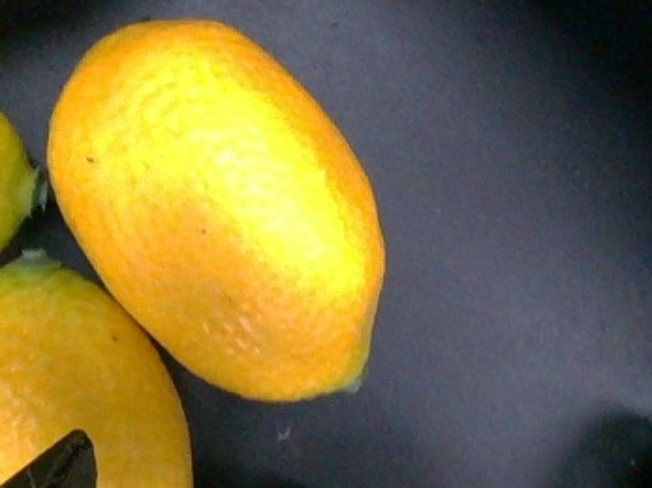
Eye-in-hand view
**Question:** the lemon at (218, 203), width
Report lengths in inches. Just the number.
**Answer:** 2.0

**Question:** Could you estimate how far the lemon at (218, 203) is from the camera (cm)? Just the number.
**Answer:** 12.3

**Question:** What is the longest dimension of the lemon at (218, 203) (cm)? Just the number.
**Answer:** 7.6

